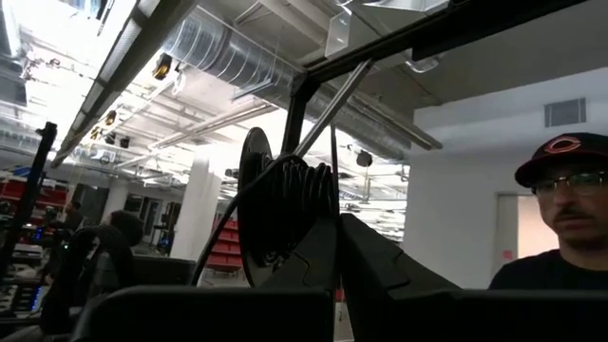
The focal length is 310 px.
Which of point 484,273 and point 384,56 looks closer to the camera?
point 384,56

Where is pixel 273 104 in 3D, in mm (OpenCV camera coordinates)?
(-332, -703, 3117)

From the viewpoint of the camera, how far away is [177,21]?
5.085 feet

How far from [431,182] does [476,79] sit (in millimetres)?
1230

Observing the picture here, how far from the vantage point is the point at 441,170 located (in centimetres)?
363.2

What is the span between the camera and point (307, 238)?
3.21 inches

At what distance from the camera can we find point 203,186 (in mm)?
4943

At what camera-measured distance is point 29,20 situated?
279.8cm

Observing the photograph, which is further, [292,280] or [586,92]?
[586,92]

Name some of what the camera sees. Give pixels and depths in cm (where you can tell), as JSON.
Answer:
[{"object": "coil", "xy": [280, 214], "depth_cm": 11.3}, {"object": "cap", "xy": [567, 146]}]

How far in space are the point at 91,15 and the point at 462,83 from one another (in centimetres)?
336.9

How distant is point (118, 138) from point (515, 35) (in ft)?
17.85

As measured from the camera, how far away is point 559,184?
58.8 centimetres

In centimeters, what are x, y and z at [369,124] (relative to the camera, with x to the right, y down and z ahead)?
(75.3, -58.1, 367.9)

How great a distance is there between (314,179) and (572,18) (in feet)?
10.37

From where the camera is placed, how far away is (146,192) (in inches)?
199.76

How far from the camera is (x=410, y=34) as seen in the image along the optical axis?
544 millimetres
